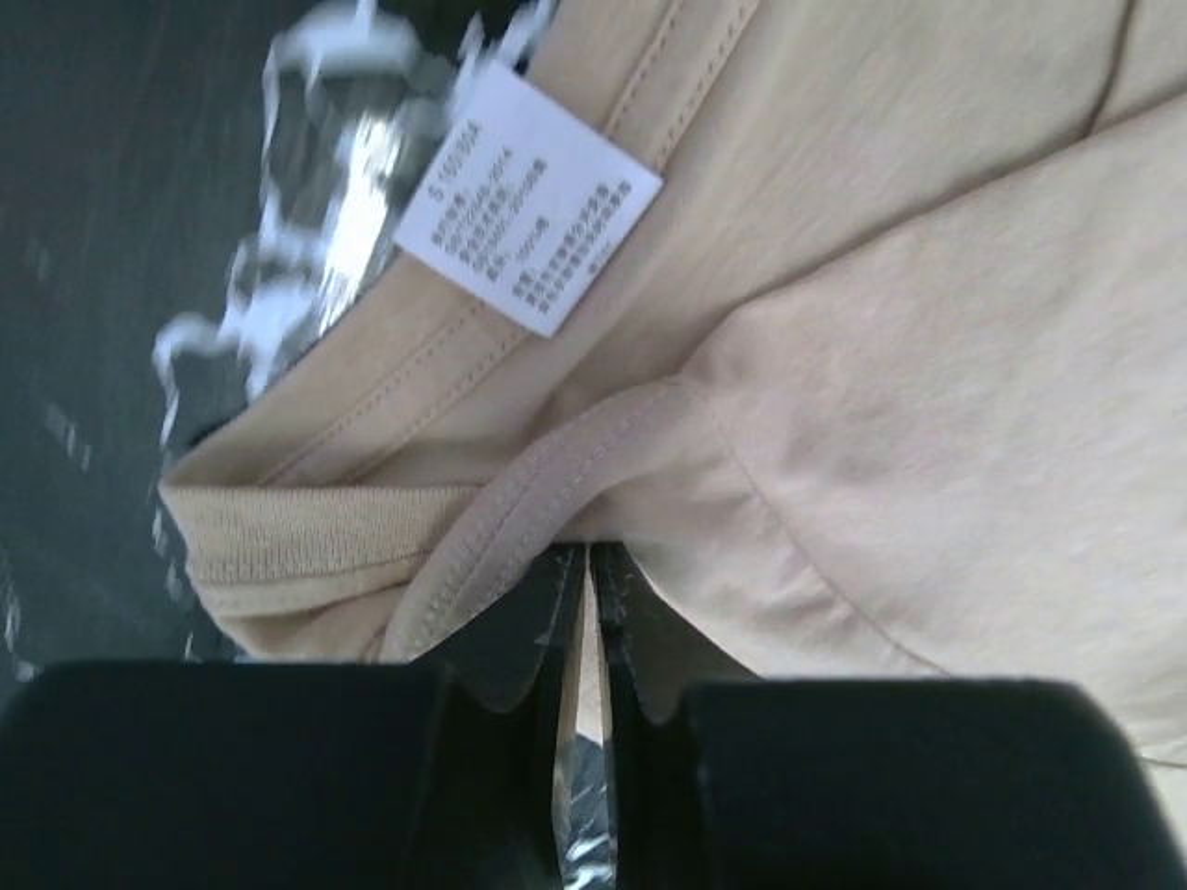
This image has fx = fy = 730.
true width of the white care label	0.031 metres
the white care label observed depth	0.114 metres
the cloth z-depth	0.132 metres
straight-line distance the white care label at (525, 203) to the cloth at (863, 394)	0.069 metres
